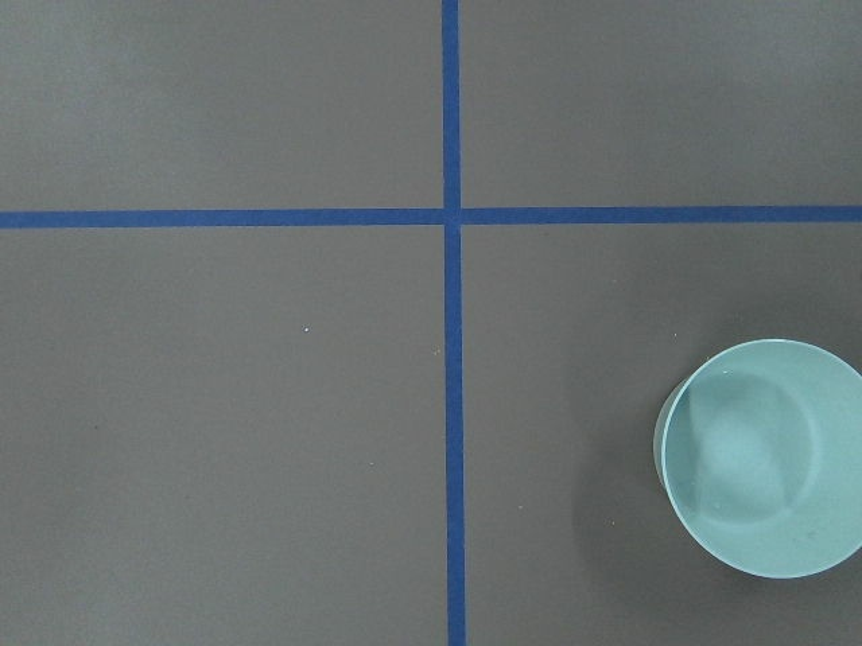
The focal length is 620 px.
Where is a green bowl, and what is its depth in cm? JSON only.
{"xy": [758, 440], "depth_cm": 36.3}
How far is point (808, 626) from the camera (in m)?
0.358
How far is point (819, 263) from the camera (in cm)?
37.2
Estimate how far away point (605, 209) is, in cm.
37.5
